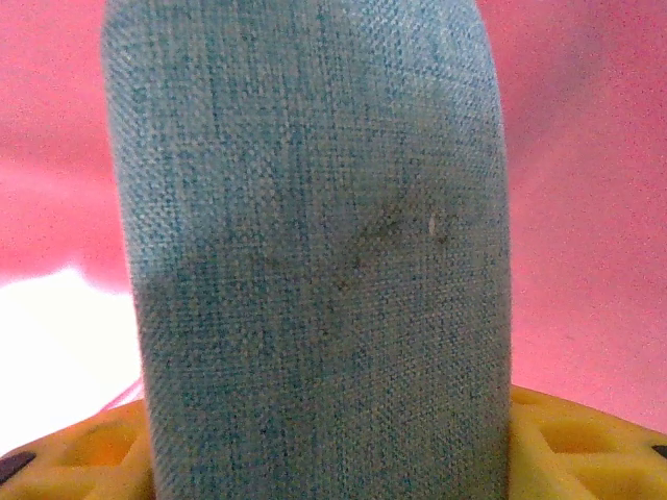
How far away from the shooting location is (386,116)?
0.06 m

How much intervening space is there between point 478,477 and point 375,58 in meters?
0.07

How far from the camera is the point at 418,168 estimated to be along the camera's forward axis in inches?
2.54

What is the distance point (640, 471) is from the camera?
0.06m

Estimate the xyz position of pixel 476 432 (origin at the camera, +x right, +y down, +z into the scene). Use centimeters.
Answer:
(2.3, 3.0, 6.7)

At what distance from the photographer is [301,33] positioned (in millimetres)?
58

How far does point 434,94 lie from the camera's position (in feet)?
0.22

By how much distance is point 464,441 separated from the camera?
0.07 m

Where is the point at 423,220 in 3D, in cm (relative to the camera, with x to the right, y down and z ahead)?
(1.4, -0.5, 6.5)

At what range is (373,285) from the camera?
61 millimetres

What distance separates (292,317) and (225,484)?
2.4 centimetres

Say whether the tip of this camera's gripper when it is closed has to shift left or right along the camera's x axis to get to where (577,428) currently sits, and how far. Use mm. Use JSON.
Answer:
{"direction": "right", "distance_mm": 39}

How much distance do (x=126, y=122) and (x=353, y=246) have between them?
0.116 ft

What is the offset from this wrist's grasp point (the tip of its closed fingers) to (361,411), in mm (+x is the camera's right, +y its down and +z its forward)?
(2, -12, -34)

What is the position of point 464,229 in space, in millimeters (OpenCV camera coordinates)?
(21, -3, 68)

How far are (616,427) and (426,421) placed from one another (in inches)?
1.29

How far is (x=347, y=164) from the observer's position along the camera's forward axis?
0.196 ft

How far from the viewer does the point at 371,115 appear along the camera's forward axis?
6.1cm

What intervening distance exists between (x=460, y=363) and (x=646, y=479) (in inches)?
1.08

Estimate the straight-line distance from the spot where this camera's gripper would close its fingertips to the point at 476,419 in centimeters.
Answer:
3.3
